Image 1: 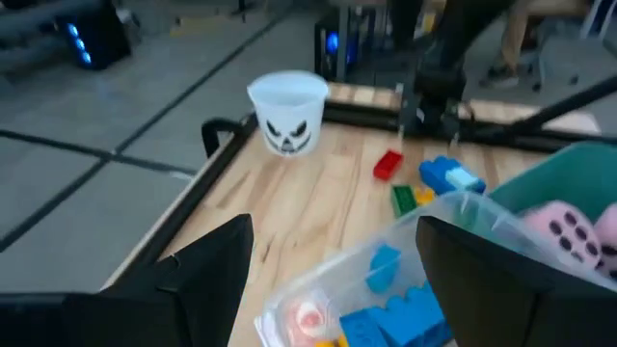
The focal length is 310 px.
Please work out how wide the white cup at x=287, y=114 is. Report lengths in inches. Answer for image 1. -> It's about 4.9 inches across.
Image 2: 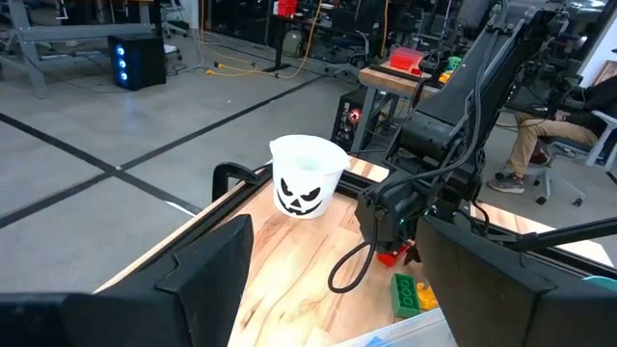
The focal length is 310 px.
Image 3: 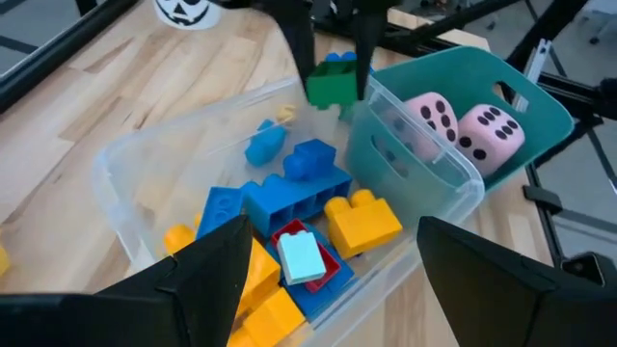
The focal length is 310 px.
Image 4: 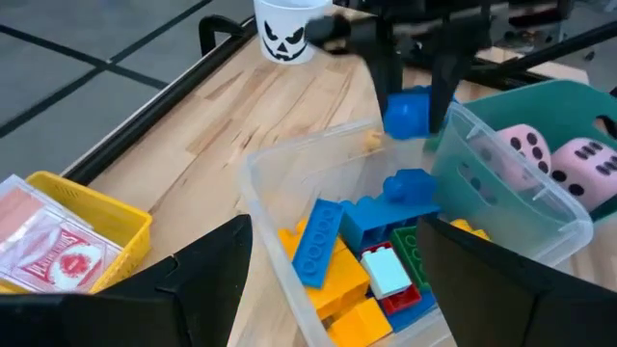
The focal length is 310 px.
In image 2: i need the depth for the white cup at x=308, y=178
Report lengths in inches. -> Depth: 21.5 inches.
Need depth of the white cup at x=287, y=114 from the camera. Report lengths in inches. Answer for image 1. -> 21.5 inches from the camera.
